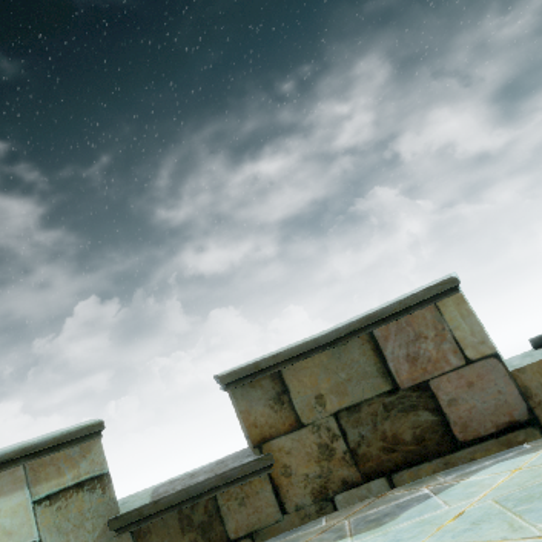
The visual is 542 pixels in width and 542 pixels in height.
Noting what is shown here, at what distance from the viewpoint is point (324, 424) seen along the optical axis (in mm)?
4758

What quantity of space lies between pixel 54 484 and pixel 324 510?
7.72 feet

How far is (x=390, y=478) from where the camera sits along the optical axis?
15.2 ft

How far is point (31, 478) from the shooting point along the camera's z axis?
13.0 feet

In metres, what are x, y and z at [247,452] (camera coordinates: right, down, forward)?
(-0.27, 1.79, 4.97)

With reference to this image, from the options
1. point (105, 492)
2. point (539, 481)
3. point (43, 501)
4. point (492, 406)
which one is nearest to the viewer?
point (539, 481)

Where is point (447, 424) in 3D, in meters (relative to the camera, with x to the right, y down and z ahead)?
(1.47, 1.32, 4.61)

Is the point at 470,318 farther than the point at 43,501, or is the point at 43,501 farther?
the point at 470,318

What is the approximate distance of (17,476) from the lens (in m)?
3.91

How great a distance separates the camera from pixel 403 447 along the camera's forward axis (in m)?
4.66

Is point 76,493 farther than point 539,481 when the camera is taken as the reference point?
Yes

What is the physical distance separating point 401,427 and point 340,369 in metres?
0.71

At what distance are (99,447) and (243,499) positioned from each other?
137cm

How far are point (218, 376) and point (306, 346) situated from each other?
35.4 inches

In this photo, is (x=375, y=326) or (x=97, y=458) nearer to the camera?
(x=97, y=458)

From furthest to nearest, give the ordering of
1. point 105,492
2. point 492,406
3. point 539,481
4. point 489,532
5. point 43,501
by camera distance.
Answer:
point 492,406, point 105,492, point 43,501, point 539,481, point 489,532

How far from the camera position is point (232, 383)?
4.85m

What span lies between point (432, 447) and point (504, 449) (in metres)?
0.54

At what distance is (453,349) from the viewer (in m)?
4.70

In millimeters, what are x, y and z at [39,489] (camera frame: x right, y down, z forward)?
(-1955, 1837, 3953)

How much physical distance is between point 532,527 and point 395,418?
7.18 ft

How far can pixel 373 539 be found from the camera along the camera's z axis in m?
3.27

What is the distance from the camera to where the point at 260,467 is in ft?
15.0
